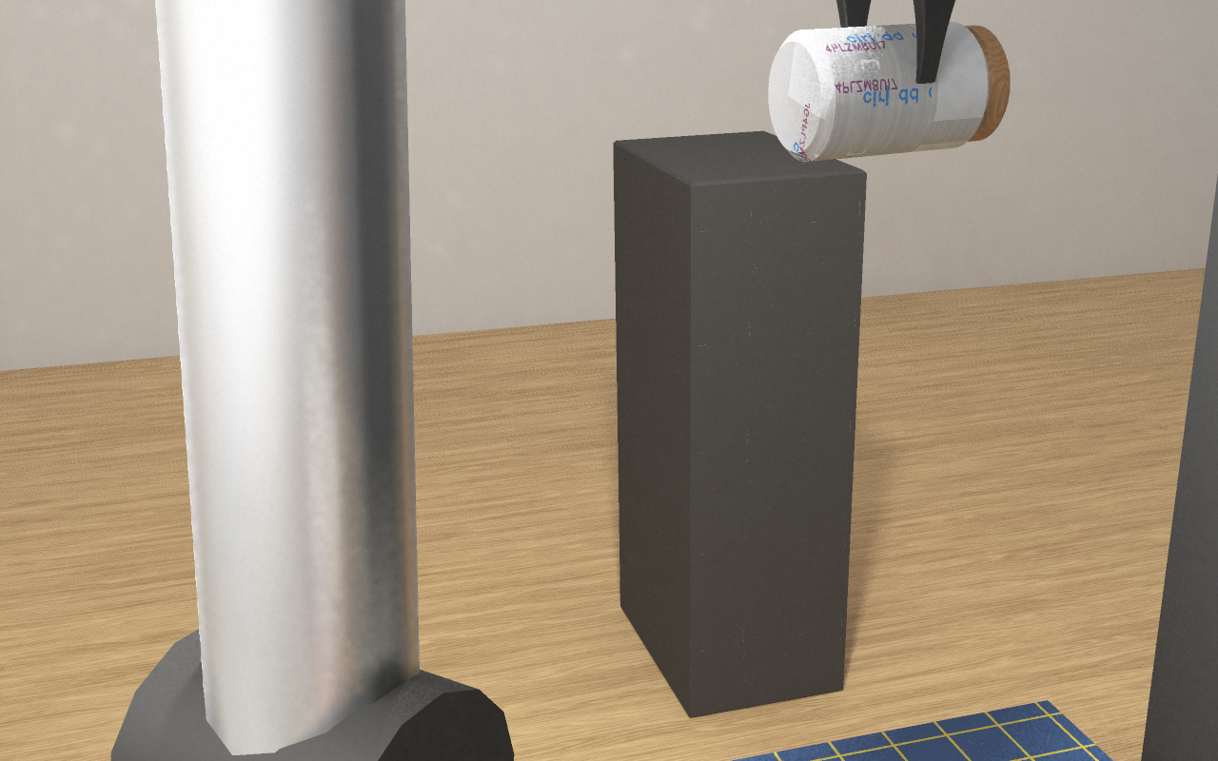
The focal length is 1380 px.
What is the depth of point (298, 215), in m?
0.388
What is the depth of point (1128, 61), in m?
3.942
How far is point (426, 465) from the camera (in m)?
2.855
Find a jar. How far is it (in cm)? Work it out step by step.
Pixel: (881, 93)
Opposite edges: (768, 97), (1010, 83)
Size in pixels = √((1010 - 768)² + (97 - 83)²) = 242 px
True size ≈ 14.5 cm
Distance = focal length × true size / size in pixels = 1380 × 14.5 / 242 = 82.7 cm
